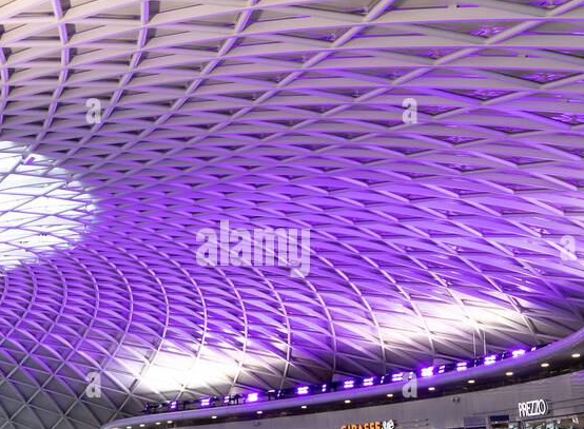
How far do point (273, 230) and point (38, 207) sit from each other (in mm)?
11825

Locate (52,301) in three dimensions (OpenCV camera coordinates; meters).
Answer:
(-18.83, 6.88, 66.35)

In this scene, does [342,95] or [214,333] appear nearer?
[342,95]

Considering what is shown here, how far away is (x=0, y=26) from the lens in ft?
74.5

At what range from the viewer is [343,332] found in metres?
62.9

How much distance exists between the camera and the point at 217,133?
30.5m

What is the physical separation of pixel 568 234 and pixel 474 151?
9.02 metres

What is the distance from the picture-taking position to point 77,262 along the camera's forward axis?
5670 centimetres

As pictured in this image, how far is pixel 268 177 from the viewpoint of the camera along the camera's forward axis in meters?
35.8

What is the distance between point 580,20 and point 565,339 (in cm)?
2418

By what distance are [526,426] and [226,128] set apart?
31198mm

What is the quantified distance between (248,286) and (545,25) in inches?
1575

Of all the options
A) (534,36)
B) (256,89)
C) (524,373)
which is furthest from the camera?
(524,373)

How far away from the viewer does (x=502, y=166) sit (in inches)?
1216

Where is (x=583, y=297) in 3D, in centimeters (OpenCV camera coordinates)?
(1485, 433, 4449)

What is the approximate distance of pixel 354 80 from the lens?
25.1 meters

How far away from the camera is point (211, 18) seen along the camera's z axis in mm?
22204

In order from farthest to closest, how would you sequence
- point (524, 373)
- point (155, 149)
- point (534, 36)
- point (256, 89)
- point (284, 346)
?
point (284, 346) → point (524, 373) → point (155, 149) → point (256, 89) → point (534, 36)

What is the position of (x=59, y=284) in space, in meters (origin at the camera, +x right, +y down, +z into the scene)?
(-17.06, 5.12, 62.14)

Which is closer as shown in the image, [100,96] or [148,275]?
[100,96]

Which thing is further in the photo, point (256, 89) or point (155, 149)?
point (155, 149)

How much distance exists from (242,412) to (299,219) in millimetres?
37773

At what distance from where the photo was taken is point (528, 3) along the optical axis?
19969 mm
